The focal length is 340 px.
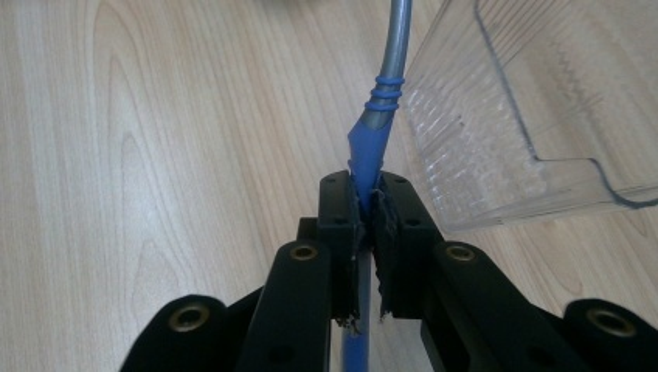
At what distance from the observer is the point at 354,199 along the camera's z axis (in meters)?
0.092

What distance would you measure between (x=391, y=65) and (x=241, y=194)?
120 mm

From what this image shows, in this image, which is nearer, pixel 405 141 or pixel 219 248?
pixel 219 248

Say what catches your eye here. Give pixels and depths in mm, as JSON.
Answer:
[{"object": "blue-handled metal fork", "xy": [376, 117], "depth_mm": 92}]

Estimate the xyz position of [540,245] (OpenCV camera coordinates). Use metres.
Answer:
(0.127, 0.036, 0.200)

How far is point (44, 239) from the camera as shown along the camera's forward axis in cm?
16.3

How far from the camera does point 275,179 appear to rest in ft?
0.618

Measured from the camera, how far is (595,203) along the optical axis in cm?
9.7

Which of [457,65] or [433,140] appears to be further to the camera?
[433,140]

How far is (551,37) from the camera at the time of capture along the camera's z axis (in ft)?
0.786

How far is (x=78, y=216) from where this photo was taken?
16.8 cm

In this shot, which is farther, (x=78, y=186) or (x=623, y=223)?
(x=623, y=223)

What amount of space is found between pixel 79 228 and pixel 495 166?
0.196m

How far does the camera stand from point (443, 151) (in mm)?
175

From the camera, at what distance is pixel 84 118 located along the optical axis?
182mm

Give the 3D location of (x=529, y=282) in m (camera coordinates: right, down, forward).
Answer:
(0.116, 0.056, 0.193)

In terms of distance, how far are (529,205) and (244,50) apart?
0.579ft

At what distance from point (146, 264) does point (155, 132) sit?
7.1 cm
